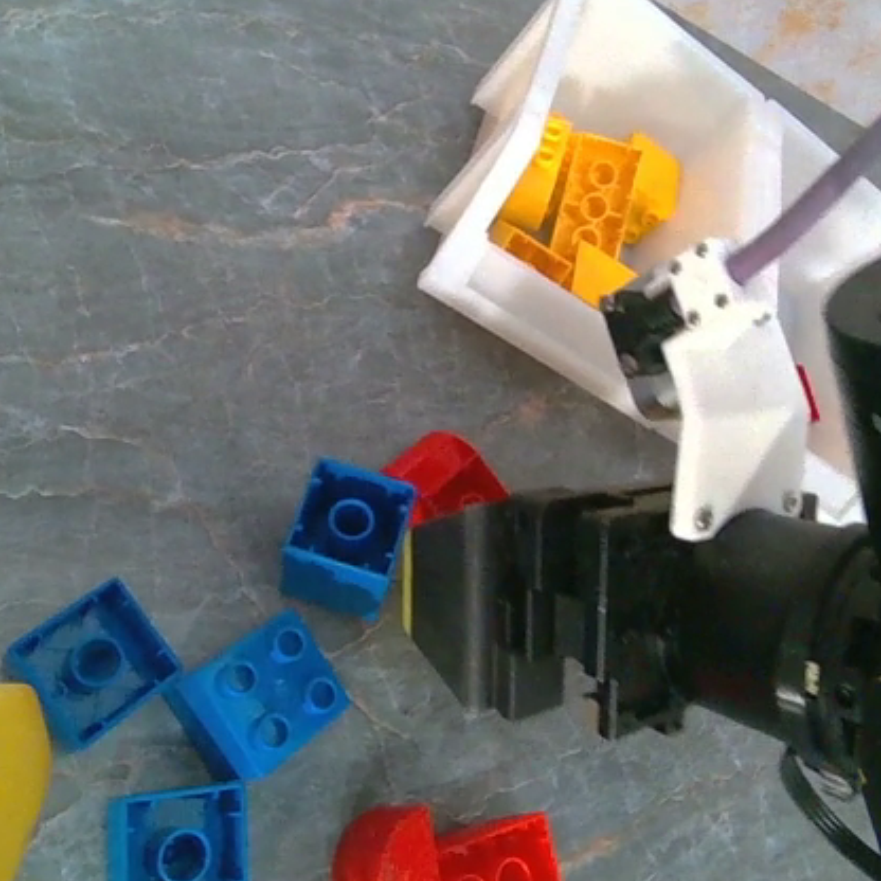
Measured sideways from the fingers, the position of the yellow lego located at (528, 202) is 1.4 inches right.
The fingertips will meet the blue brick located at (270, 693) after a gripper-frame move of 1.8 inches left, 3.5 inches down and 3.7 inches forward.
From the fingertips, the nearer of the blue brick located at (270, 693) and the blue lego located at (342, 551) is the blue brick.
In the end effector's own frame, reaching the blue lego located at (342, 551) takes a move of 1.3 inches left, 2.9 inches down and 5.5 inches forward.
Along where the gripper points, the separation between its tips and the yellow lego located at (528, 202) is 12.1 inches.
